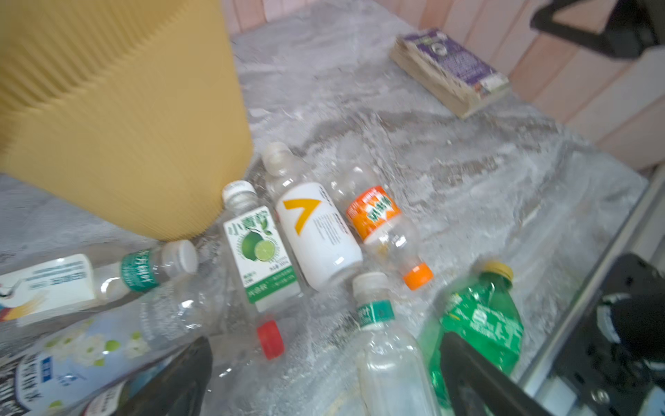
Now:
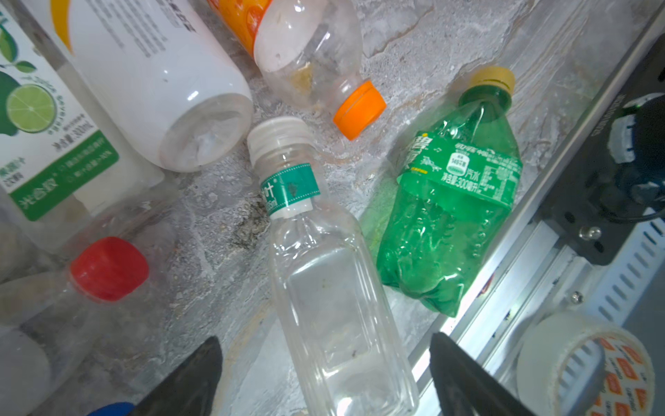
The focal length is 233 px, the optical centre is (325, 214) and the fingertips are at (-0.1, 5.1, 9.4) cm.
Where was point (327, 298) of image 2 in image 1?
[397, 395]
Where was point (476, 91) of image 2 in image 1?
[488, 274]
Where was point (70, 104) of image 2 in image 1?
[281, 251]
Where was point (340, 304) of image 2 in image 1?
[405, 402]
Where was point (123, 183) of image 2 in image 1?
[292, 293]
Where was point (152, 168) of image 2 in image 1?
[305, 287]
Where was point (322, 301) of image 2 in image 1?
[394, 396]
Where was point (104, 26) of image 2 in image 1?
[318, 230]
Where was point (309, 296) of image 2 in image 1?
[387, 391]
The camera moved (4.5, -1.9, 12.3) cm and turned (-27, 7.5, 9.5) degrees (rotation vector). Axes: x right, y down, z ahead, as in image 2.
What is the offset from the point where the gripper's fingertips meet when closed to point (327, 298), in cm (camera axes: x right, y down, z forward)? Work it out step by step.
In image 1: (397, 395)
Lens distortion: small, but non-square pixels can throw off triangulation
Estimated depth ≈ 11.7 cm
Right of the camera ≈ 0.1 cm
Down from the camera ≈ 3.9 cm
From the fingertips = (right, down, depth) - fingertips = (0.1, 3.9, 11.7) - (-0.1, 5.1, 9.4) = (0.2, -1.2, 2.3) cm
If I closed now, would that point be between the fingertips? no
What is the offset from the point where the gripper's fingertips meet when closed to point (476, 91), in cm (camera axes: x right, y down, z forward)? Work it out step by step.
In image 1: (488, 274)
Lens distortion: small, but non-square pixels can throw off triangulation
Estimated depth ≈ 16.3 cm
Right of the camera ≈ 10.6 cm
Down from the camera ≈ -8.0 cm
From the fingertips = (right, down, depth) - fingertips = (10.6, -8.0, 16.3) - (-0.1, 5.1, 9.4) = (10.7, -13.1, 6.9) cm
If I closed now, would that point be between the fingertips? no
